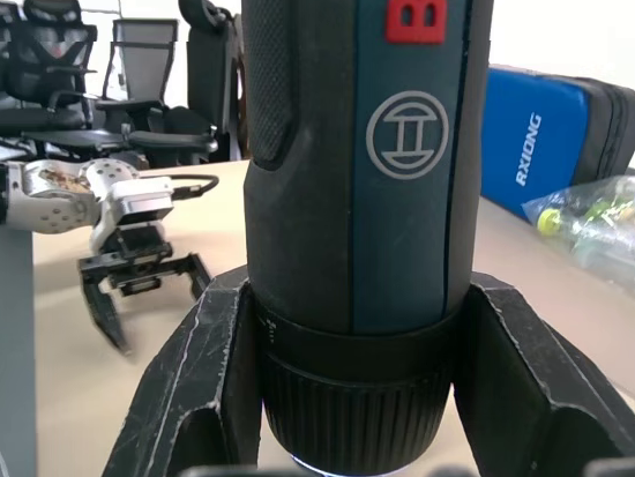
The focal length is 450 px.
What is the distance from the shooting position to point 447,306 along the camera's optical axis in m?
0.07

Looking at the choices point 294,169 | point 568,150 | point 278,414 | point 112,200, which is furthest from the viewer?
point 568,150

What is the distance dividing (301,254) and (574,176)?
584 mm

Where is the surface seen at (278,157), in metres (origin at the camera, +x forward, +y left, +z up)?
(0.063, 0.005, 0.011)

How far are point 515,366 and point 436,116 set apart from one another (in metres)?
0.04

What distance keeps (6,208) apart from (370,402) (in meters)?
0.42

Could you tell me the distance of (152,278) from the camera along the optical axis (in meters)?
0.41

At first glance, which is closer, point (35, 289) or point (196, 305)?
point (196, 305)

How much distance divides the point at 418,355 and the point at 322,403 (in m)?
0.02

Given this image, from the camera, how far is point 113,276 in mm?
375

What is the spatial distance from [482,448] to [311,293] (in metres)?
0.04

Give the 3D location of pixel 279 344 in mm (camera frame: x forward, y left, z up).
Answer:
(74, 6, -17)

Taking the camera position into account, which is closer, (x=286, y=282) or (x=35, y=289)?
(x=286, y=282)

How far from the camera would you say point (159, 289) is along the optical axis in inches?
16.88

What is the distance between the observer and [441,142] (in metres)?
0.06

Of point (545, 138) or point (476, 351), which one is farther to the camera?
point (545, 138)

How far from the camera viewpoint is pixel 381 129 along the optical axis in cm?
5.8

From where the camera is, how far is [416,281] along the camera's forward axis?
6.6 cm

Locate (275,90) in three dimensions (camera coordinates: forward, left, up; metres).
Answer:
(0.061, 0.006, 0.020)

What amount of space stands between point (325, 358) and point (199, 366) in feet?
0.06

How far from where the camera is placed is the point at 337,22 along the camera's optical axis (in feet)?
0.18

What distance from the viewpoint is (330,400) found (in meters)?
0.07

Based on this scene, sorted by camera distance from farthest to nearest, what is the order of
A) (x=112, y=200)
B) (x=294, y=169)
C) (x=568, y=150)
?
1. (x=568, y=150)
2. (x=112, y=200)
3. (x=294, y=169)
